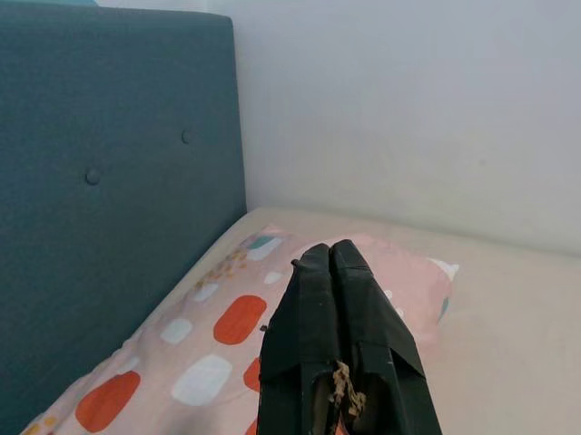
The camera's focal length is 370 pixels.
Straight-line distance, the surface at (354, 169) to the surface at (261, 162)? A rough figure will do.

22 centimeters

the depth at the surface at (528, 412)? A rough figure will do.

46 centimeters

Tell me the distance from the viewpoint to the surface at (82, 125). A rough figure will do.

45 centimeters

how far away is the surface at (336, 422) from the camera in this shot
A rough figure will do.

6 centimeters

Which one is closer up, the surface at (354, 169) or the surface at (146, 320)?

the surface at (146, 320)

